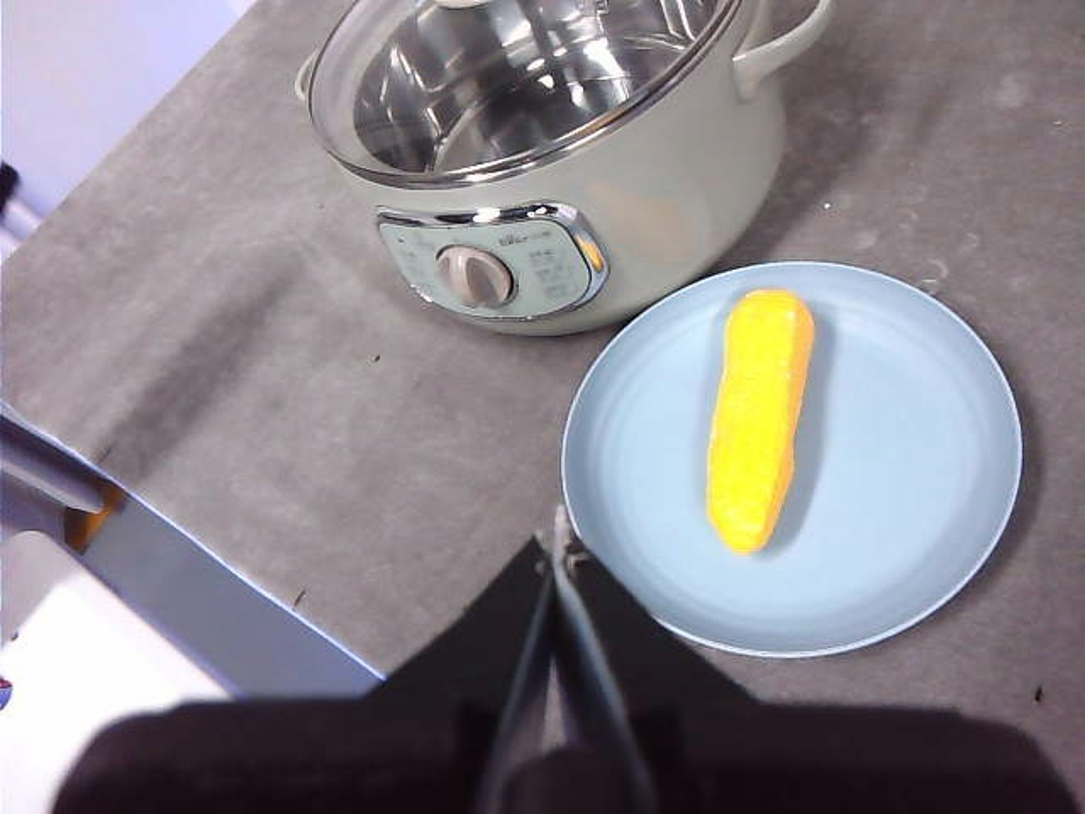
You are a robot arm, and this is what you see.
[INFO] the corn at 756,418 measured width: 39 millimetres
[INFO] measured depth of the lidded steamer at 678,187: 364 millimetres
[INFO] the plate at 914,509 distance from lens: 330 millimetres
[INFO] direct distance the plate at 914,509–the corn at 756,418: 76 millimetres
